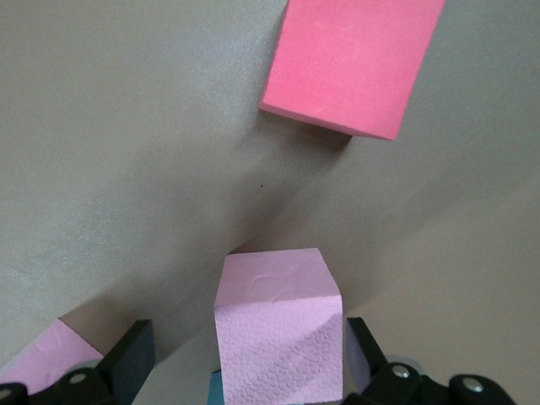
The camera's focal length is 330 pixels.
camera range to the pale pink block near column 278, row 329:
151 millimetres
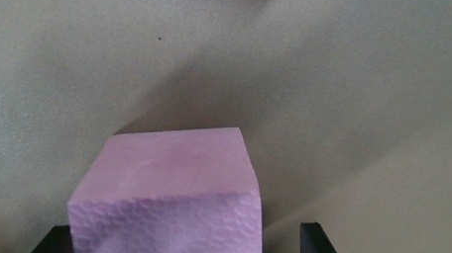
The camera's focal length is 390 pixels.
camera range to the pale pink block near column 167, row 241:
117 millimetres
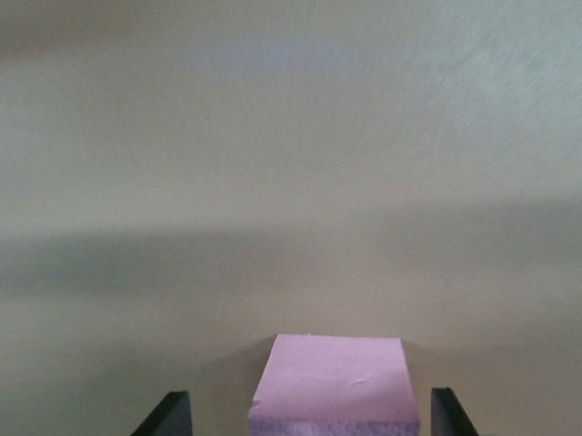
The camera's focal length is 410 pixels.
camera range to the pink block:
146 millimetres
